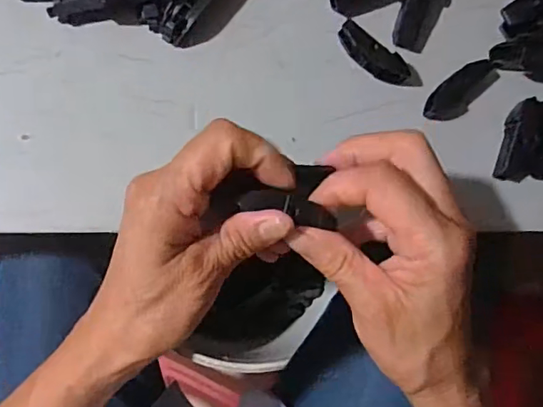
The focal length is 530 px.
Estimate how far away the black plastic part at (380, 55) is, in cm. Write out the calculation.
Edge pixels: (340, 29), (418, 86)
True size ≈ 6.2 cm
Size in the image = √((418 - 340)² + (86 - 29)²) = 97 px
Depth = focal length × true size / size in the image = 530 × 6.2 / 97 = 33.9 cm
